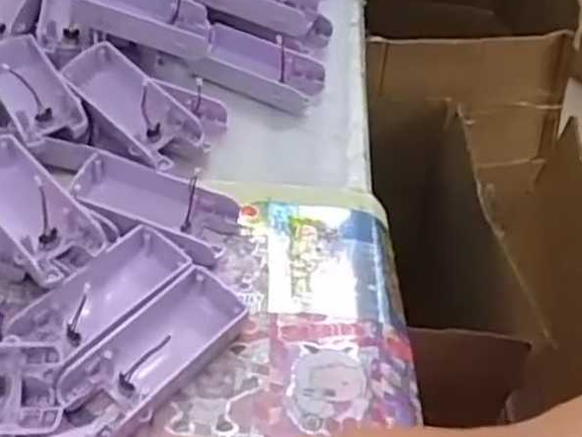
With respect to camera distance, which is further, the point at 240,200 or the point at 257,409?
the point at 240,200

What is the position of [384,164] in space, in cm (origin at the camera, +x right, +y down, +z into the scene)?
(11.1, -6.4, 87.1)

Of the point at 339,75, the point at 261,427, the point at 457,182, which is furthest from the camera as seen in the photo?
the point at 457,182

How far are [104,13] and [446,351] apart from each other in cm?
44.5

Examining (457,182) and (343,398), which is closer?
(343,398)

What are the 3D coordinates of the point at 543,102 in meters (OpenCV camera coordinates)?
(0.318, -0.147, 0.929)

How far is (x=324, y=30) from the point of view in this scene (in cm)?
61.1

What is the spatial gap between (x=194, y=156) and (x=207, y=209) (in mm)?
56

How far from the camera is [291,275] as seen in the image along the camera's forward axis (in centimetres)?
46.2

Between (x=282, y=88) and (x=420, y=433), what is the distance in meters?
0.33

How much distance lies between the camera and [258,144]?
545mm

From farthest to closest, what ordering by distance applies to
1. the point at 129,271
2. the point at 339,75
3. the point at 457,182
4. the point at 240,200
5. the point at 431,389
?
the point at 457,182 > the point at 431,389 > the point at 339,75 > the point at 240,200 > the point at 129,271

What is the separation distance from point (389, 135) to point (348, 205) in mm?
355

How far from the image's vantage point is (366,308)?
45.9 cm

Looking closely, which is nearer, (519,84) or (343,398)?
(343,398)

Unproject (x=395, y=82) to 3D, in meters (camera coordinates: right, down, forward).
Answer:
(0.131, -0.171, 0.918)

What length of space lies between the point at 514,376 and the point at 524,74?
405 mm

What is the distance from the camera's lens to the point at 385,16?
119.7cm

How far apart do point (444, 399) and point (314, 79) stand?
38.0 cm

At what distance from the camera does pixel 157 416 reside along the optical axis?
394 mm

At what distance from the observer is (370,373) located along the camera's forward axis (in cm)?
42.7

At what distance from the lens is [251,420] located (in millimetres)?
400

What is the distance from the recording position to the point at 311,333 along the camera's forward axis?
0.44m
